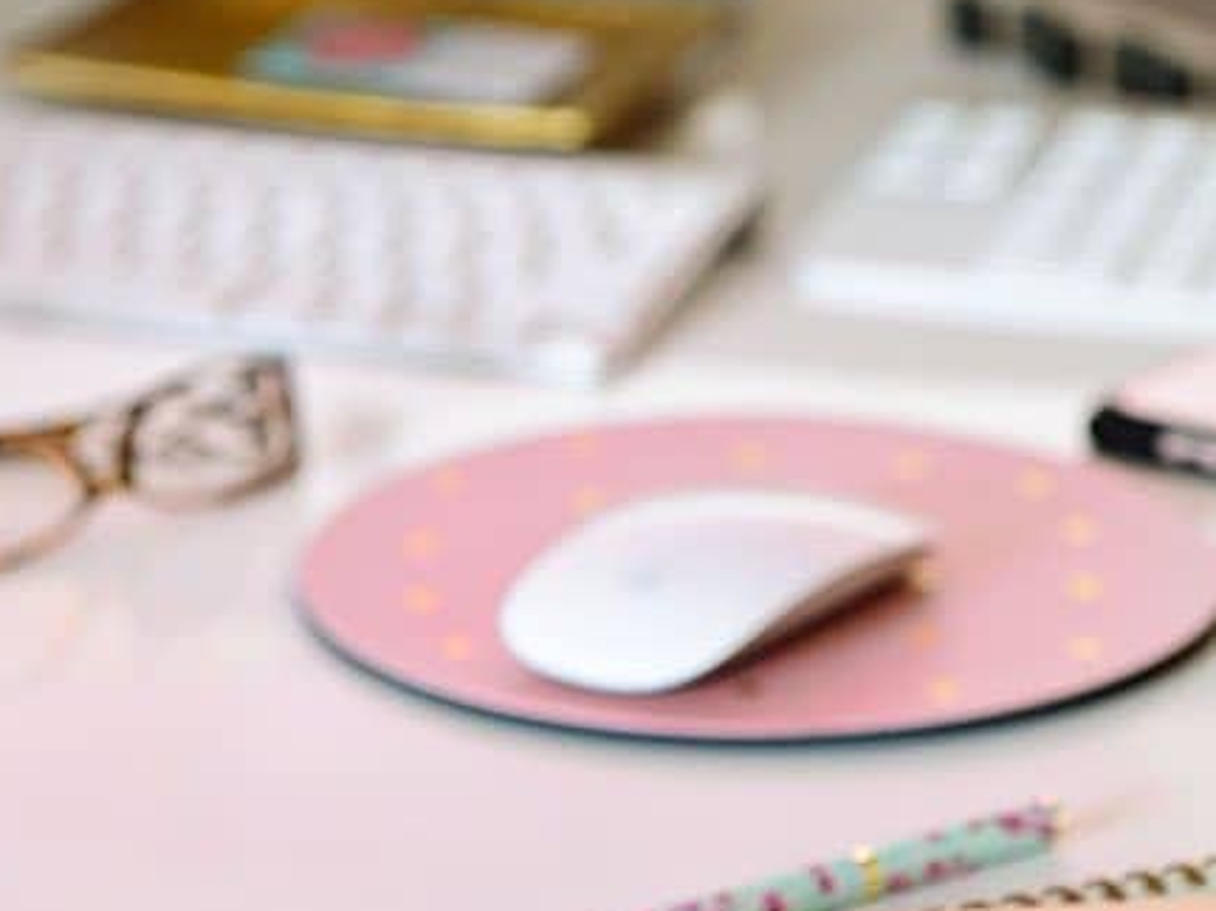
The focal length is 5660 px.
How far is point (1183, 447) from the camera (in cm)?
145.5
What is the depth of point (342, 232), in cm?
160.2
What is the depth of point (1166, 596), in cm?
137.2
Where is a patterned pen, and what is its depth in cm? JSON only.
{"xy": [870, 872], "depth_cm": 123.3}
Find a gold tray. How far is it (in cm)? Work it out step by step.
Location: (258, 1)
Edges: (15, 46), (686, 57)
Span in pixels = sqrt((686 - 15)^2 + (57 - 46)^2) = 671 px
Real span ≈ 21.0 cm
Depth = focal length * real span / span in pixels = 5660 * 21.0 / 671 = 177.1 cm
